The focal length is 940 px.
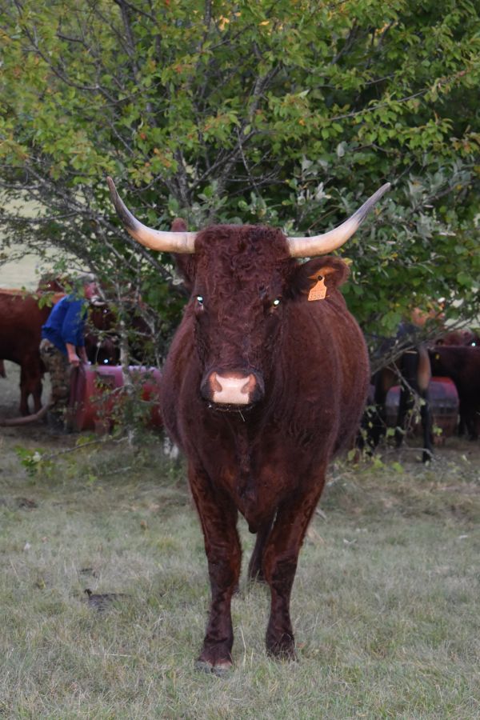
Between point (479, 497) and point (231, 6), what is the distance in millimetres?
4467

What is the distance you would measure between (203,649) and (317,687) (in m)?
0.60

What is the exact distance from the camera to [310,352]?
4.32m

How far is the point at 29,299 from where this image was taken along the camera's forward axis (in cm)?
1193

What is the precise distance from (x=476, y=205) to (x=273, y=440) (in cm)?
456

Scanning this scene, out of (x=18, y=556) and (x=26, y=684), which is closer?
(x=26, y=684)

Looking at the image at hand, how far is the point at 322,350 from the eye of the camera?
442 centimetres

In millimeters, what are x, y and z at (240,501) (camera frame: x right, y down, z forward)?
(2, 624, 4156)

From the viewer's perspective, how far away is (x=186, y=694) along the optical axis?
11.9 feet

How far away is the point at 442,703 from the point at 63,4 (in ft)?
20.1

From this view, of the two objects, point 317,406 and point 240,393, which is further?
point 317,406

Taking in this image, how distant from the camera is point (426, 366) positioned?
33.0 ft

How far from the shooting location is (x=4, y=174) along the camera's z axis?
8.43 meters

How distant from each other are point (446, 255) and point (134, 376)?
10.1 ft

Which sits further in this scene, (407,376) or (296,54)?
(407,376)

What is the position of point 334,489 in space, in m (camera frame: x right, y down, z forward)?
(0.80, 1.10, 7.98)

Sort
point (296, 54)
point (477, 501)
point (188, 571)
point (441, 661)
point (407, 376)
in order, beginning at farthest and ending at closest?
point (407, 376) > point (477, 501) > point (296, 54) > point (188, 571) > point (441, 661)

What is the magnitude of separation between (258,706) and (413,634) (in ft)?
3.80

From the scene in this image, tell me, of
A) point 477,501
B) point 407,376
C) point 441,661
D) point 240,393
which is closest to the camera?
point 240,393

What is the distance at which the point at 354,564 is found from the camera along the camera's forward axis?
5859 millimetres

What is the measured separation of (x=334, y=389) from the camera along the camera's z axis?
441 cm

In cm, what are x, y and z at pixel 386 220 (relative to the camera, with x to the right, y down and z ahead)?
(114, -109, 737)

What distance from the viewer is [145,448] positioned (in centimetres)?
870
